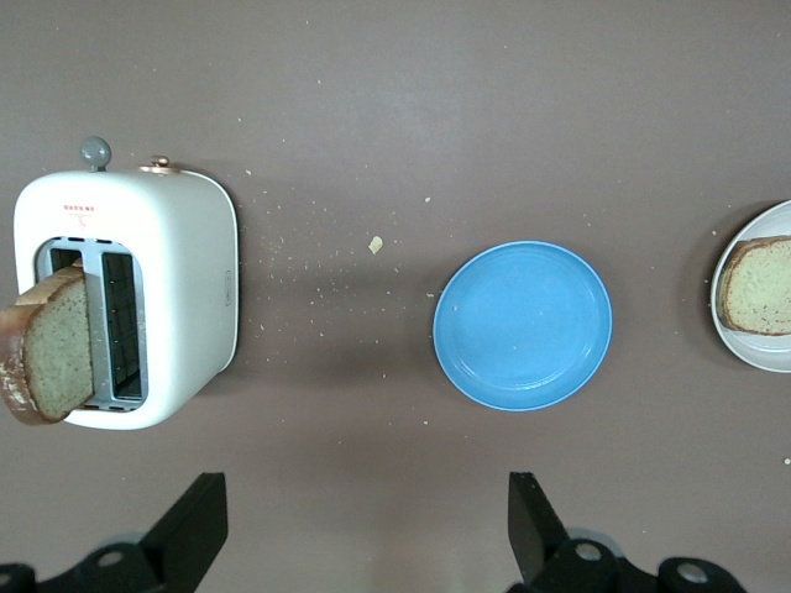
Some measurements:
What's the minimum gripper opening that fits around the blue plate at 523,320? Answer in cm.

19.7 cm

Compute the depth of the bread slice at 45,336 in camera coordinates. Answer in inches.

13.6 in

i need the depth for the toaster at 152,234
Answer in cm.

37.7 cm

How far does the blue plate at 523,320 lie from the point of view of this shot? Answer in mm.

547 mm

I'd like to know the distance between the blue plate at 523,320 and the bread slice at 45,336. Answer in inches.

17.6 in

